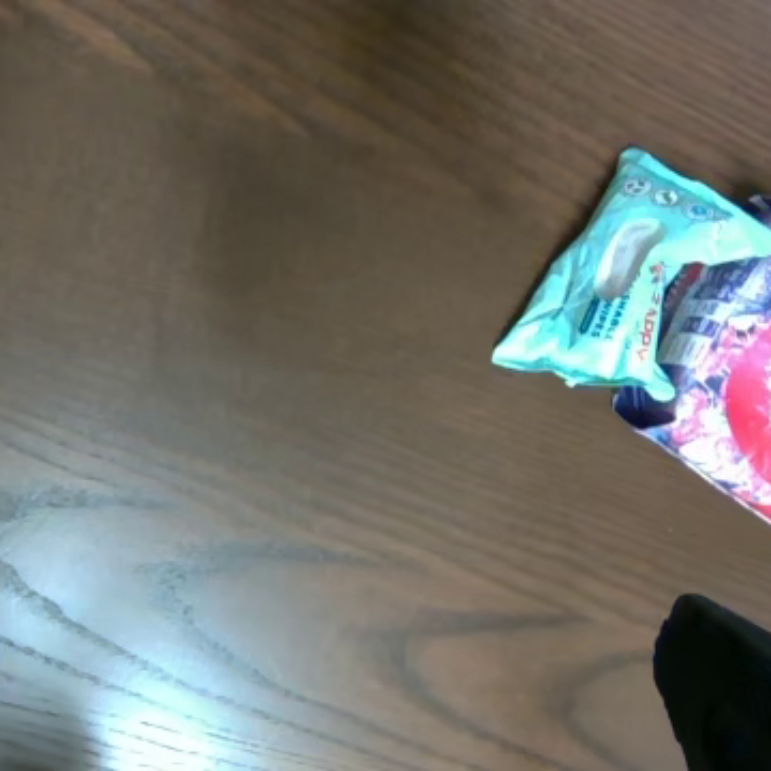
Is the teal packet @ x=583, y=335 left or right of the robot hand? Right, I think.
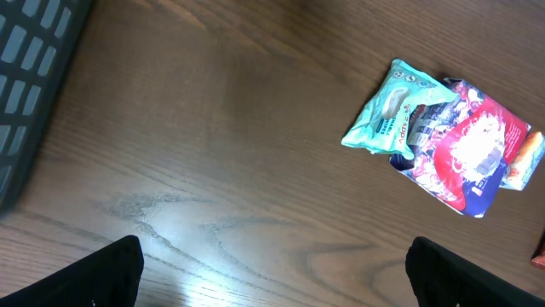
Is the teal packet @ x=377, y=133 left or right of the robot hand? Right, I think.
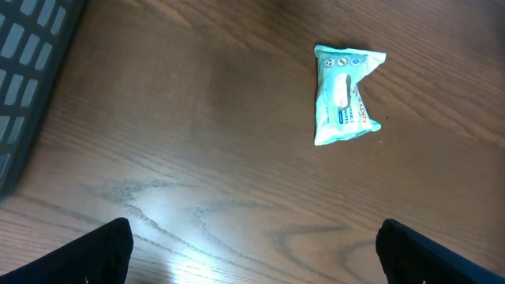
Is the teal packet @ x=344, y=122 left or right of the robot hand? Right, I think.
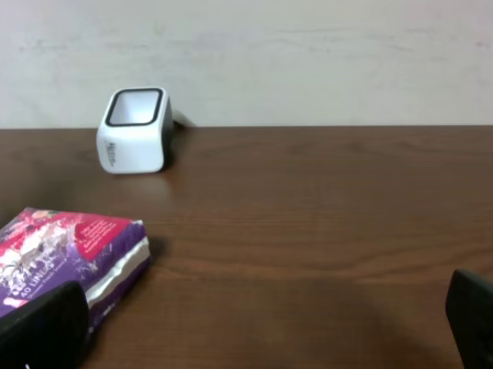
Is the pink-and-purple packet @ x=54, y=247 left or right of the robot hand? Left, I think.
